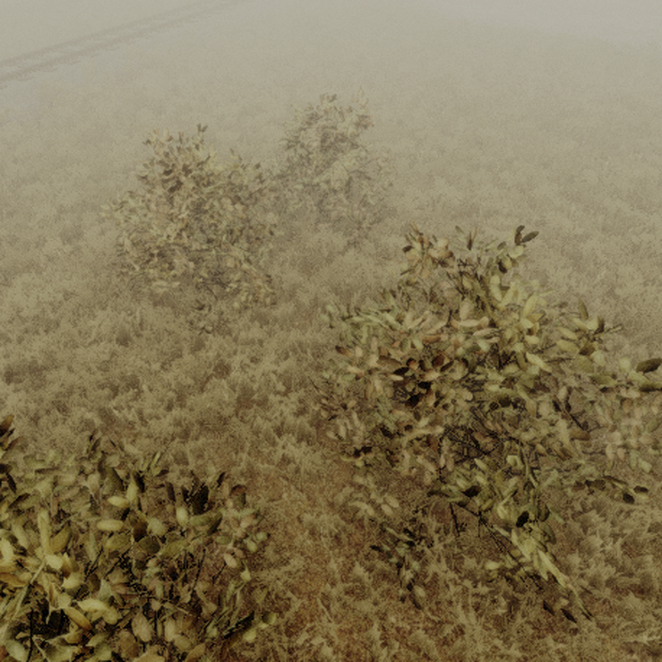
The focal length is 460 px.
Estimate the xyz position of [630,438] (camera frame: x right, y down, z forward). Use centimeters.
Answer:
(273, 96, 474)

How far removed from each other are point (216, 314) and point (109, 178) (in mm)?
5355

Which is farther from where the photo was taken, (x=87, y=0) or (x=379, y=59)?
(x=87, y=0)

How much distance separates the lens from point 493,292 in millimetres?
3500

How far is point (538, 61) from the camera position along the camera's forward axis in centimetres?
1635

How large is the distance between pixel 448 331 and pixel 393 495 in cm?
188

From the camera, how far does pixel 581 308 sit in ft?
11.5

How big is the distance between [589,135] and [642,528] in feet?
32.8

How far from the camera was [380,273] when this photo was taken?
744 cm

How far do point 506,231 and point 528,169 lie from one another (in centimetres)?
303

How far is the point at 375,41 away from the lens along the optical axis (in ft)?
59.9

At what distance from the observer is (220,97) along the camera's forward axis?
42.2 feet

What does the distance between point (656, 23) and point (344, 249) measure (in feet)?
78.1

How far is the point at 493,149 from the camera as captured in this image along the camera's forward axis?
11.2 metres

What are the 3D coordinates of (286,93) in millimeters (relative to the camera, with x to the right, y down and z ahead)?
(-1427, -7532, 13923)

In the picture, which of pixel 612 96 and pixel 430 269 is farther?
pixel 612 96

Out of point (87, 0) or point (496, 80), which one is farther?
point (87, 0)

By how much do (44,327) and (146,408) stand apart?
202cm

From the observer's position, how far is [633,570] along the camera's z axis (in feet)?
16.5

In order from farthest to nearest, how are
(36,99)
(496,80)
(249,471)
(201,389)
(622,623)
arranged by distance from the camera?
(496,80) → (36,99) → (201,389) → (249,471) → (622,623)

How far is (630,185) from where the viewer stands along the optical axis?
31.5 ft

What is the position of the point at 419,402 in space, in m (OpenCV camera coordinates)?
(0.55, 0.44, 3.13)

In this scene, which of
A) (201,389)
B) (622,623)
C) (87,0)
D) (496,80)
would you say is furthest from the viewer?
(87,0)
